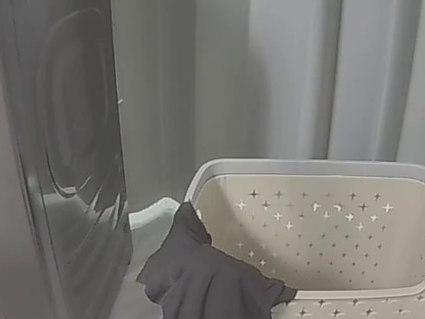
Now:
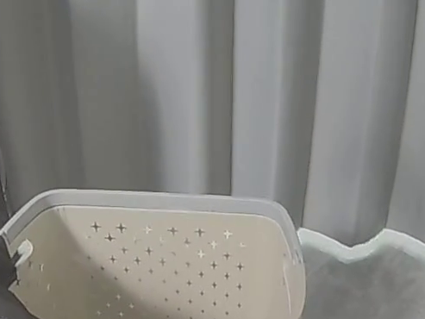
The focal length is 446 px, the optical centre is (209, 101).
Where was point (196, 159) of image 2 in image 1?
[305, 138]
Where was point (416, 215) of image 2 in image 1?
out of view
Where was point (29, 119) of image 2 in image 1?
[138, 97]
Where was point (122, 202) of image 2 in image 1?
[282, 170]
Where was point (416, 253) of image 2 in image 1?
out of view
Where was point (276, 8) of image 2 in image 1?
out of view
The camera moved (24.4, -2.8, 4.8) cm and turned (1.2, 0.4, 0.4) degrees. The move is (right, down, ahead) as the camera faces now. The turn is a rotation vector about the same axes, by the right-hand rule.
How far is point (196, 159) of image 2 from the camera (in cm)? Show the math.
Same point in image 1: (305, 138)
Lens distortion: small
Corrected for the turn = (305, 138) rotated by (-1.2, -0.4, -0.4) degrees = (302, 147)
Shift in x = 302 - 196 = 106 px
Pixels from centre = 302 - 209 = 93 px
Depth = (focal length * move right - pixels from centre * move ahead) / shift = (446 * 24.4 - 93 * 4.8) / 106 = (10882.4 - 446.4) / 106 = 10436 / 106 = 98.5 cm
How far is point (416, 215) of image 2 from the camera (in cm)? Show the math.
Same point in image 1: out of view, so can't triangulate
Depth ≈ 102.4 cm
